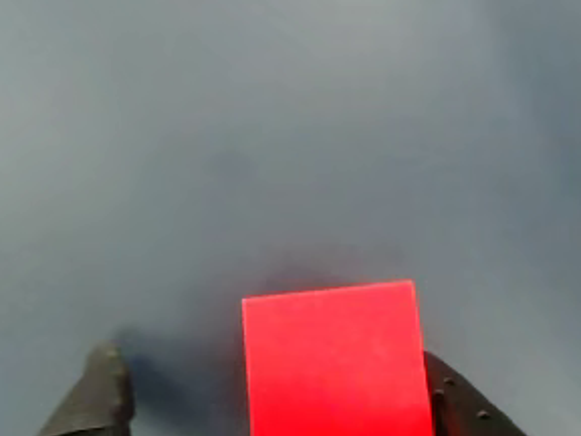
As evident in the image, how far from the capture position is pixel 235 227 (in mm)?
137

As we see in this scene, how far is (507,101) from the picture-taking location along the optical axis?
14.8cm

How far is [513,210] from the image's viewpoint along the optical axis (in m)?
0.144

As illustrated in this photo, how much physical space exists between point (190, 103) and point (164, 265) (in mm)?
45

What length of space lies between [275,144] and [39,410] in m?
0.090

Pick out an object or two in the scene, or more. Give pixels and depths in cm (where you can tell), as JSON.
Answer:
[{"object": "red cube", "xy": [331, 380]}, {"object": "dark grey mat", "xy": [192, 29], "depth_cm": 14.4}]

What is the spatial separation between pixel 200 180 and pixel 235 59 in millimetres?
37

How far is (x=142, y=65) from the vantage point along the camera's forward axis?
0.462 feet

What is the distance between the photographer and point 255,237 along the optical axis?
137 mm

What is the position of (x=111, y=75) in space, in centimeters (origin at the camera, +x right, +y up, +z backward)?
(-4.9, 3.9, -14.0)

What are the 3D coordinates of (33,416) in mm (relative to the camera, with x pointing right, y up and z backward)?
(-63, -49, -127)

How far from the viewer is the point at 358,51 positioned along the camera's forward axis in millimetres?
147

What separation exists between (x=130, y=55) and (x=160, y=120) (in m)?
0.020

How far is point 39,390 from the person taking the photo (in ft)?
0.418

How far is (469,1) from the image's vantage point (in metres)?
0.152
